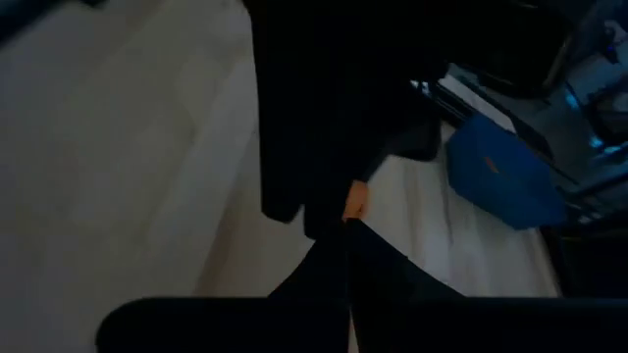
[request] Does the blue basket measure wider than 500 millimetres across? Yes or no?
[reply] No
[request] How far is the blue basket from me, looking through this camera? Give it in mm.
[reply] 441 millimetres
